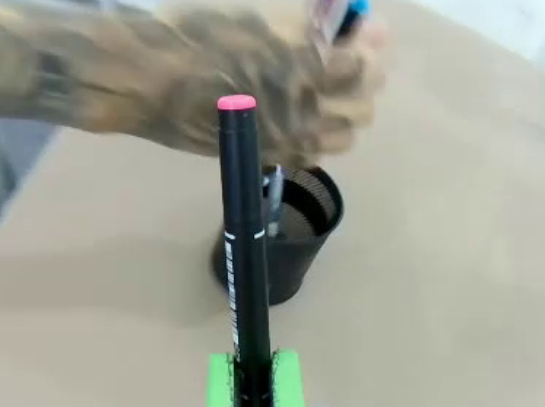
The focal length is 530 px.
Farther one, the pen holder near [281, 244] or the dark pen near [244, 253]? the pen holder
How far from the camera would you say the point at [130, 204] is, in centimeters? 44.7cm
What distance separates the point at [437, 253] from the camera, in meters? 0.505m
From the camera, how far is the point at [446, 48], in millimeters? 760mm
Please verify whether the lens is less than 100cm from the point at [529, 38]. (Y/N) N
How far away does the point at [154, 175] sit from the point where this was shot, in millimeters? 472mm
